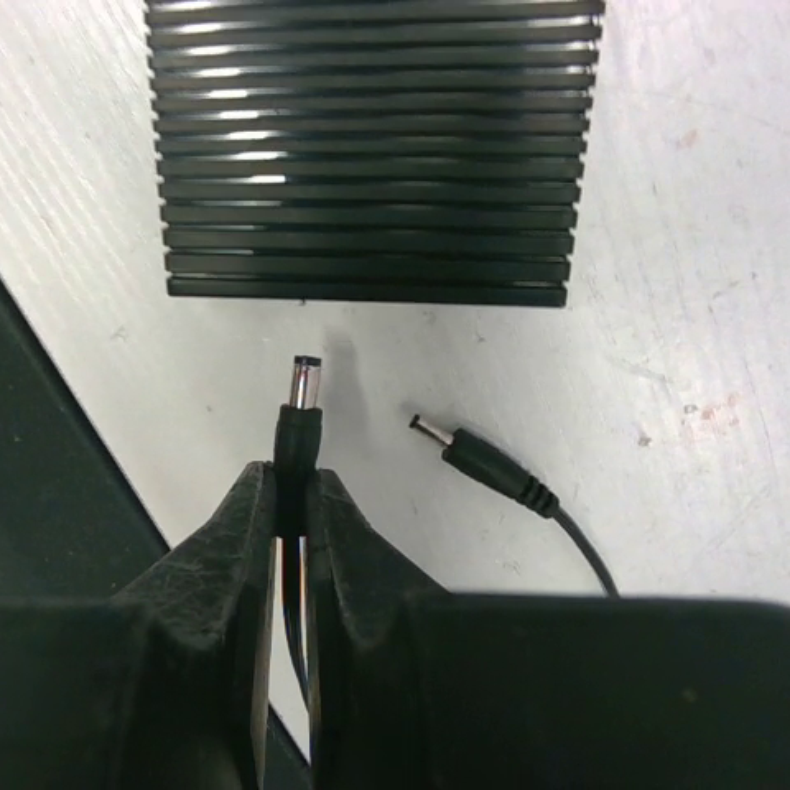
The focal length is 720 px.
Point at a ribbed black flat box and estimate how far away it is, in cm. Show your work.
Pixel: (369, 148)
Endpoints: (157, 153), (583, 153)
Span in the image = 583 - 157 = 426 px
Actual span ≈ 7.5 cm
Distance = focal length · actual span / span in the image = 720 · 7.5 / 426 = 12.7 cm
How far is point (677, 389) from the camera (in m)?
0.143
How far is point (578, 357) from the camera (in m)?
0.143
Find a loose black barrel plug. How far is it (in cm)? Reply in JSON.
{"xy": [479, 461], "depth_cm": 15.3}
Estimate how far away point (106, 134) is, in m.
0.138
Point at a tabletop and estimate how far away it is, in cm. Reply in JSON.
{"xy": [762, 247], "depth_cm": 13.0}
